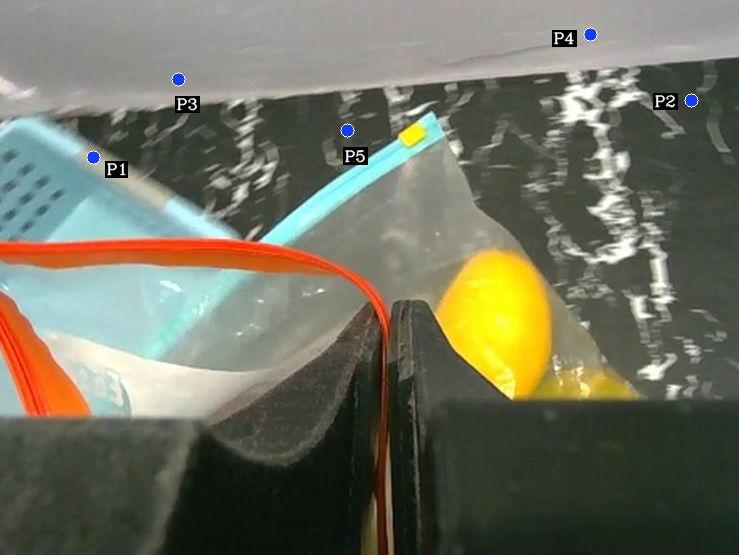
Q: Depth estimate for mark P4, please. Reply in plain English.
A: I'd say 42.9 cm.
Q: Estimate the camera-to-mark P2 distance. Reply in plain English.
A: Maybe 41.9 cm.
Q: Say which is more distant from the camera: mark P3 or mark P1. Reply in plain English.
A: It would be mark P3.
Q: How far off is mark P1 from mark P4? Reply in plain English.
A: roughly 34.3 cm
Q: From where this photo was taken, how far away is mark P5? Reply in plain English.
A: That's 47.0 cm.
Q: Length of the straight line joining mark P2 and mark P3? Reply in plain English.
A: My estimate is 38.8 cm.
